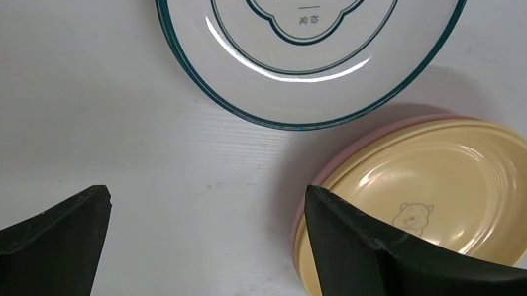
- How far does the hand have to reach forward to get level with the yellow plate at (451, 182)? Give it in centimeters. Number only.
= 9.0
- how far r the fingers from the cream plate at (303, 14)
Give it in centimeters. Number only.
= 15.2
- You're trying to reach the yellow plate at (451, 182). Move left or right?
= right
